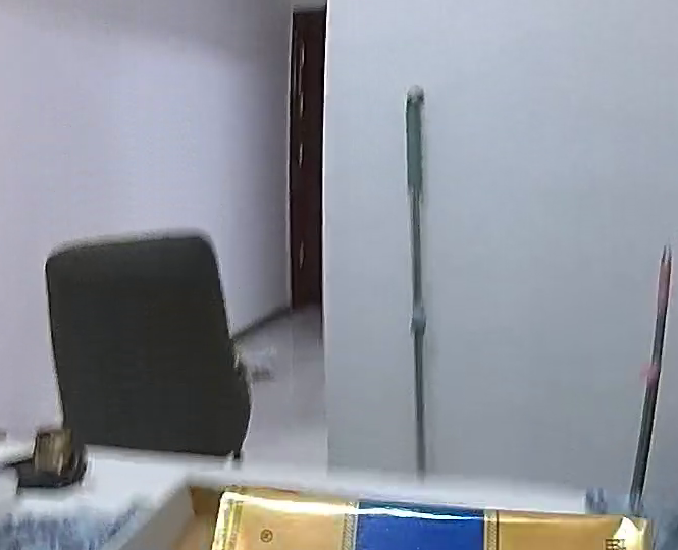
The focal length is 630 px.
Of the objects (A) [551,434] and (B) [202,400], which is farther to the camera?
(A) [551,434]

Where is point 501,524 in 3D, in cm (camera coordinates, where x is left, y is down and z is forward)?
(-3.1, 4.7, 11.0)

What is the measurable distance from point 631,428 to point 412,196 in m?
0.77

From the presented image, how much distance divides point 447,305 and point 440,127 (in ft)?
1.40

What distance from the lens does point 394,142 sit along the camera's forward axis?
1.48m

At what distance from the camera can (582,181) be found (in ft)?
4.41

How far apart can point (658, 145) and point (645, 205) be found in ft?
0.48

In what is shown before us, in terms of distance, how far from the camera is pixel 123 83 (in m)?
2.68

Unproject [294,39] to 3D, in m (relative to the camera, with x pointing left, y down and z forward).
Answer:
(0.356, -1.706, 4.285)

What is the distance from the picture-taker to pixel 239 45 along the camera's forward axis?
3650 mm

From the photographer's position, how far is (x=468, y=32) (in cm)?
138.3

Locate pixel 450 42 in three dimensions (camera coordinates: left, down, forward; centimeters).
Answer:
(-24.1, -56.1, 140.0)

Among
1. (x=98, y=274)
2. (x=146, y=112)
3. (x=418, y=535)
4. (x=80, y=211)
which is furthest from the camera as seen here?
(x=146, y=112)

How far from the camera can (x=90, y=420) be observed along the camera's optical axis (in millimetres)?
1236

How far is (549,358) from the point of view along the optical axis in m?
1.42

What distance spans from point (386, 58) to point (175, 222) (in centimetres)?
196.8

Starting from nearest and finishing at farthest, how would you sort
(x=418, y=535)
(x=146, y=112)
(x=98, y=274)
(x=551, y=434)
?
(x=418, y=535)
(x=98, y=274)
(x=551, y=434)
(x=146, y=112)

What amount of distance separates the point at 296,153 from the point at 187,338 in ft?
10.85

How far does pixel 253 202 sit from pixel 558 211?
9.304ft

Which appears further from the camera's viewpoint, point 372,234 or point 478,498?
point 372,234

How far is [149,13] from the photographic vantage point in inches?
109.24

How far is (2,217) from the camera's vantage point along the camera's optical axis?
2.06m

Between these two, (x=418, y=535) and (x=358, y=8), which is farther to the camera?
(x=358, y=8)
